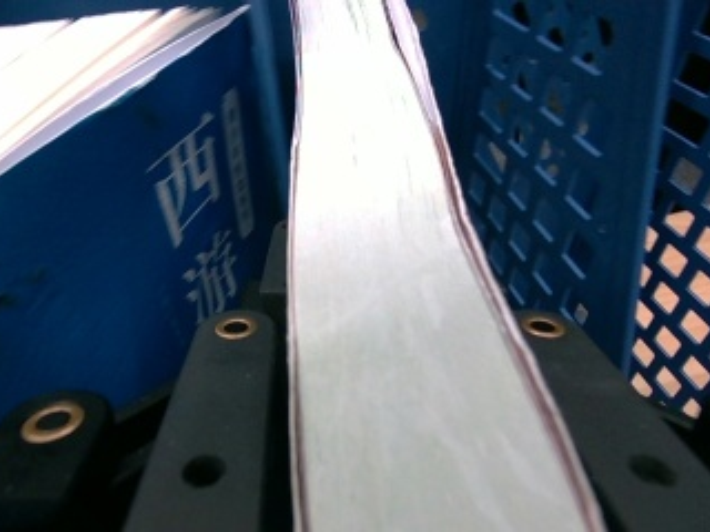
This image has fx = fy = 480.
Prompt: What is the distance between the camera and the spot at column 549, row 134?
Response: Approximately 5.9 inches.

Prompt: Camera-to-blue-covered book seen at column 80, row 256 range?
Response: 3.1 inches or so.

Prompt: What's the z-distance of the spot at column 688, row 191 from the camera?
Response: Roughly 8.1 inches.

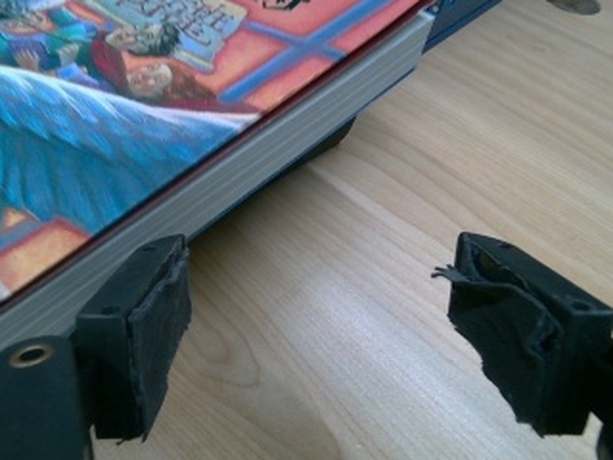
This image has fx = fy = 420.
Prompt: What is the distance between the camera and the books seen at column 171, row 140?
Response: Approximately 3.7 inches.

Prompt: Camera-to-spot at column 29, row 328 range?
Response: 3.2 inches or so.

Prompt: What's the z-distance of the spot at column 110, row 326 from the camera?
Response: Roughly 2.4 inches.

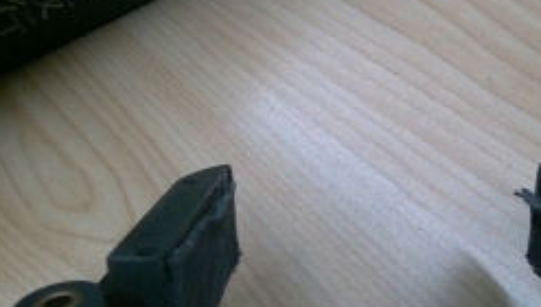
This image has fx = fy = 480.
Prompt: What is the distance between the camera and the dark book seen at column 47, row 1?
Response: Approximately 5.3 inches.

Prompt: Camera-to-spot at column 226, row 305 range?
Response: 4.3 inches or so.

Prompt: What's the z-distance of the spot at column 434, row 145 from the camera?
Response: Roughly 5.0 inches.

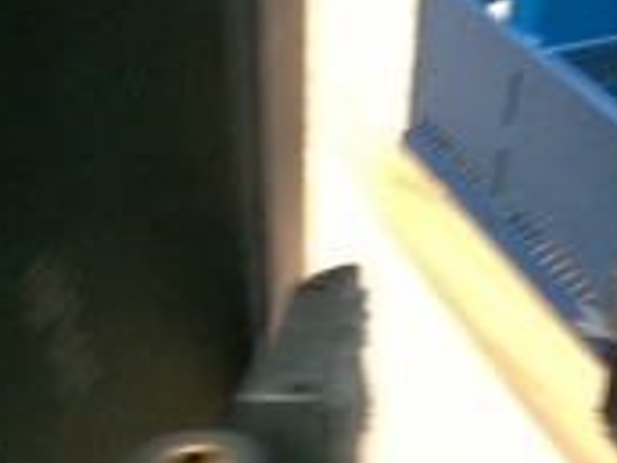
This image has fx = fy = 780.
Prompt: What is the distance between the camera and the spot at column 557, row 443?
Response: Approximately 10.3 inches.

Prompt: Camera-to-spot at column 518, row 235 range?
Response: 12.8 inches or so.

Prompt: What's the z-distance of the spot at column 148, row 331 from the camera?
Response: Roughly 3.2 inches.

